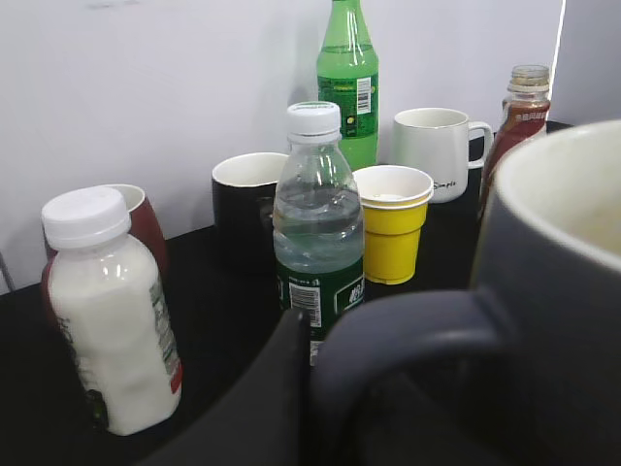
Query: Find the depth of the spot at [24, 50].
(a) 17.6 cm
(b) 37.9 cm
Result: b
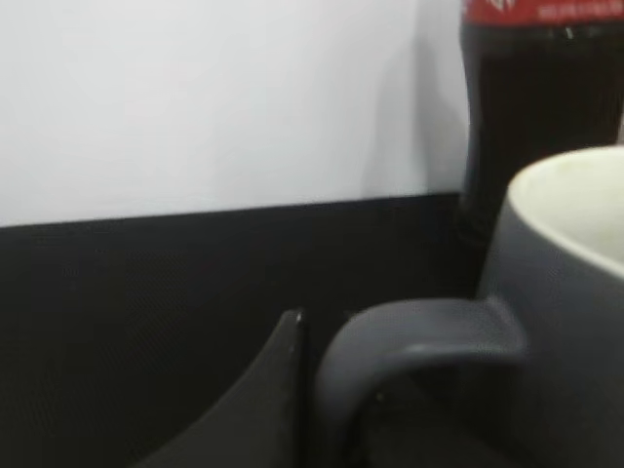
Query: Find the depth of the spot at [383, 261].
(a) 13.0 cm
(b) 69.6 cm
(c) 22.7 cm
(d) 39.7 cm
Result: c
